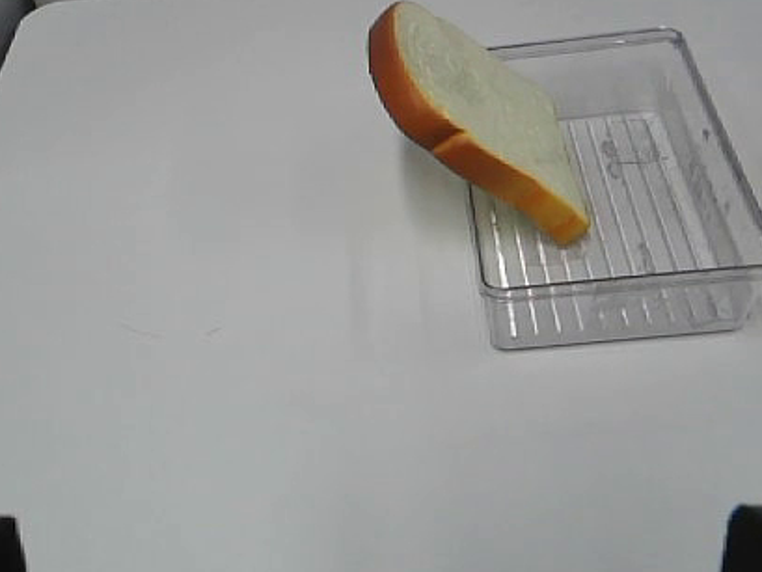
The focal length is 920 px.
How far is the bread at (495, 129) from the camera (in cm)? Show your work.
Physical span ≈ 13.7 cm
Edge pixels: (368, 37), (581, 191)
Apparent span = √((581 - 368)² + (191 - 37)²) = 263 px
Depth = focal length × physical span / apparent span = 920 × 13.7 / 263 = 47.9 cm
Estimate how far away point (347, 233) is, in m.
0.510
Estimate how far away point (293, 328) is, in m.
0.469
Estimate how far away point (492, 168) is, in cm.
44.5
